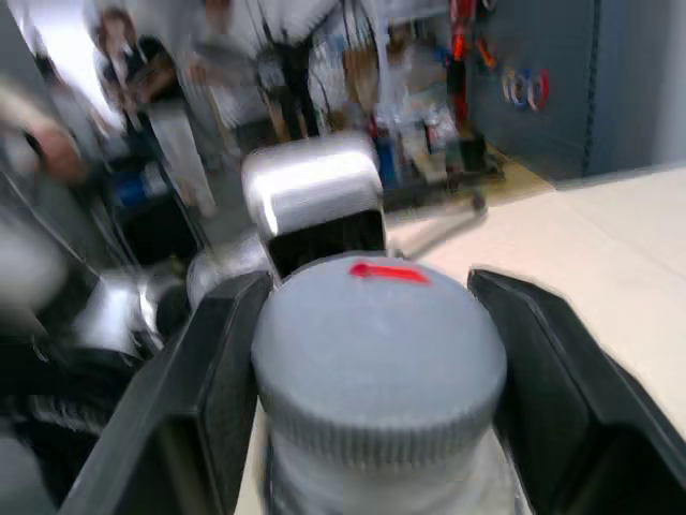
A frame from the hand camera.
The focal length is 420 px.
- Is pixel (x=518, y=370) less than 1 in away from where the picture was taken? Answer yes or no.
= No
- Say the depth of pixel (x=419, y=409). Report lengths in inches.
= 2.5
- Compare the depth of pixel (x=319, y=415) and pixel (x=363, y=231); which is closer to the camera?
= pixel (x=319, y=415)
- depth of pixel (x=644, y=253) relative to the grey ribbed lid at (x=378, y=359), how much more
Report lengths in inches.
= 14.4
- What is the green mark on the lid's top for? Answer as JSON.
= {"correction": "The mark on the lid is red, not green.", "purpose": "unknown"}
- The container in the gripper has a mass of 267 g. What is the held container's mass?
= The held container's mass is 267 g.
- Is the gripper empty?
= No, it is holding a lidded container.
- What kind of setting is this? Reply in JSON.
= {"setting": "cluttered workshop or lab"}
